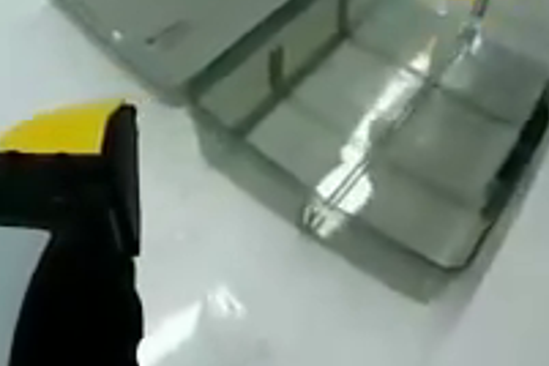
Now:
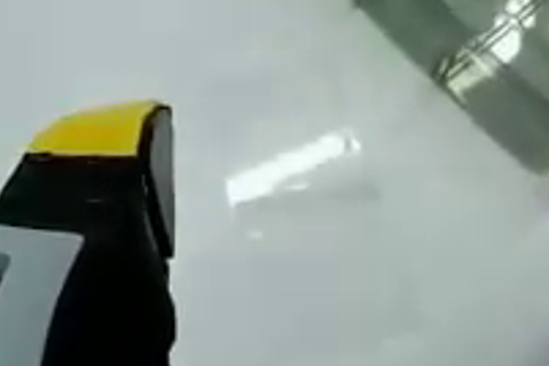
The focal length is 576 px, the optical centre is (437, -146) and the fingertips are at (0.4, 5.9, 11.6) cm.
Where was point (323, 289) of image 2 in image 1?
out of view
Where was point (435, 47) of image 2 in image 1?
[292, 201]
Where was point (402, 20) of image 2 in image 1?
[254, 178]
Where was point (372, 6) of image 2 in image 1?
[224, 167]
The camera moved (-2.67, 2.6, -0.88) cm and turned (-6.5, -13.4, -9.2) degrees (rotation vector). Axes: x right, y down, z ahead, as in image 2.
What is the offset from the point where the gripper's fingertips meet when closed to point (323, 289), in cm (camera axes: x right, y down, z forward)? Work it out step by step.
In image 1: out of view, so can't triangulate
Depth by eye ≈ 14.4 cm
Right of the camera ≈ -3.7 cm
Down from the camera ≈ 14.1 cm
From the fingertips = (right, down, depth) - fingertips = (-3.7, 14.1, 14.4) - (0.4, 5.9, 11.6) = (-4.1, 8.2, 2.8) cm
Would closing now pinch that exact spot? no
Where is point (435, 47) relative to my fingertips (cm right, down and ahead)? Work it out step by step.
In image 1: (292, 201)
Lens distortion: too large to triangulate
Depth by eye ≈ 20.3 cm
Right of the camera ≈ -0.1 cm
Down from the camera ≈ 7.1 cm
From the fingertips = (right, down, depth) - fingertips = (-0.1, 7.1, 20.3) - (0.4, 5.9, 11.6) = (-0.5, 1.2, 8.7) cm
Would closing now pinch that exact spot? no
